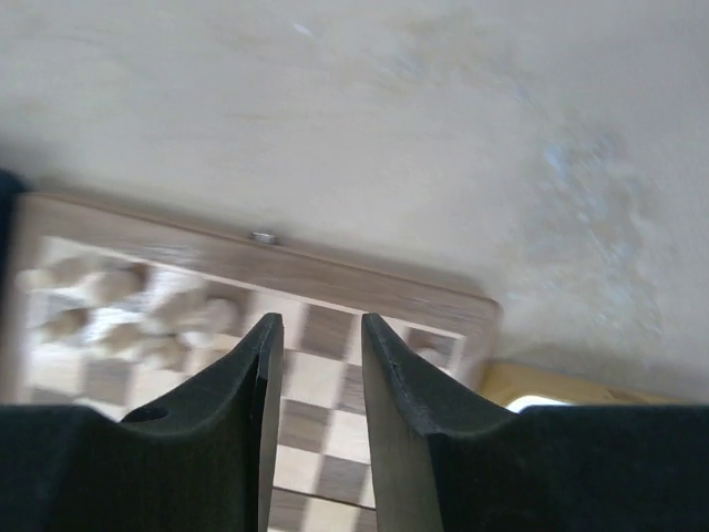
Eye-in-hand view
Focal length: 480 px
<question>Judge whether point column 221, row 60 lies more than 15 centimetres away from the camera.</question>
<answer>Yes</answer>
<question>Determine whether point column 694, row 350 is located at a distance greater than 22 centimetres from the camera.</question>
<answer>Yes</answer>
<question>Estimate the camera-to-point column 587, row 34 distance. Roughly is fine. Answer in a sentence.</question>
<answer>The camera is 30 centimetres from point column 587, row 34.</answer>
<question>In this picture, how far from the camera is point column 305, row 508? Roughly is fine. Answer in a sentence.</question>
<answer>That's 30 centimetres.</answer>
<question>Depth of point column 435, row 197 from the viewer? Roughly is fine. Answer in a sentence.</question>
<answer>That's 30 centimetres.</answer>
